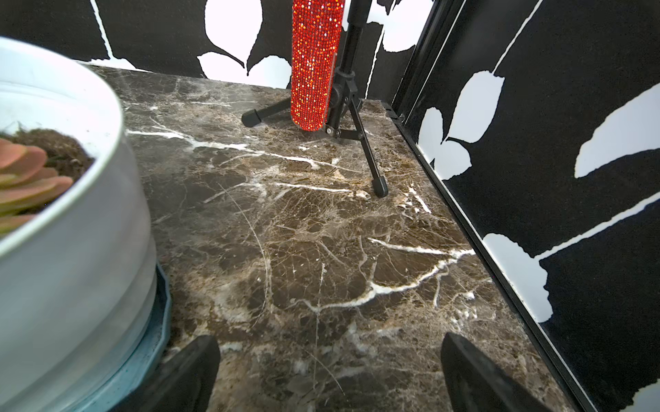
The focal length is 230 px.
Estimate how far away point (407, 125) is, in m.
0.47
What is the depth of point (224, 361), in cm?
14.2
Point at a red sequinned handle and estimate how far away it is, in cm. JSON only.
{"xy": [317, 14], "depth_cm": 16.4}
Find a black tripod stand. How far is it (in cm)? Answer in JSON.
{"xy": [344, 100], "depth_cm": 25.8}
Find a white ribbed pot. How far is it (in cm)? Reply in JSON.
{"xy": [76, 259], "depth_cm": 6.4}
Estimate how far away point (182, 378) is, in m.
0.07
